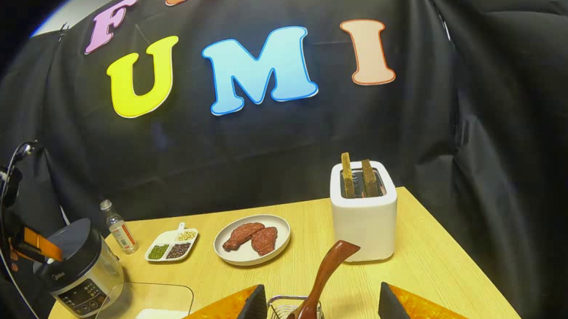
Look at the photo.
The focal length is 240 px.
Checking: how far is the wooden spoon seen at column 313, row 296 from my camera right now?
243 mm
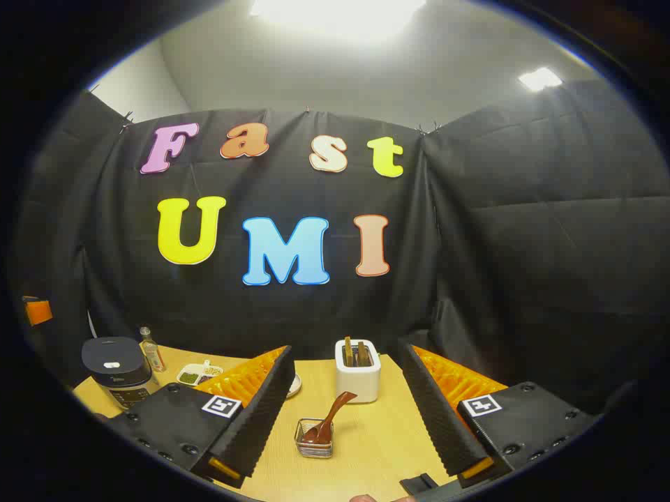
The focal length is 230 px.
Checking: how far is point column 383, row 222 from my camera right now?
1055 mm
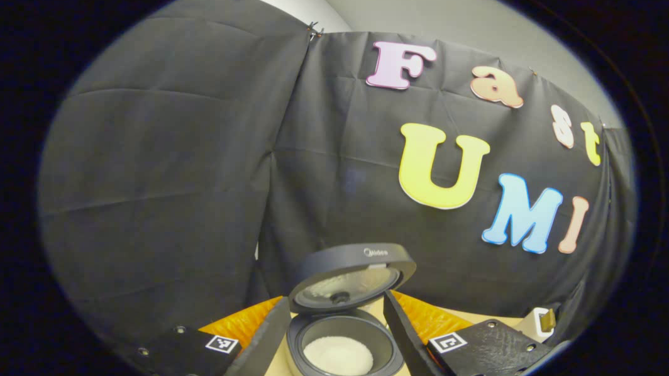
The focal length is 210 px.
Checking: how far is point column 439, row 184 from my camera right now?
667 mm
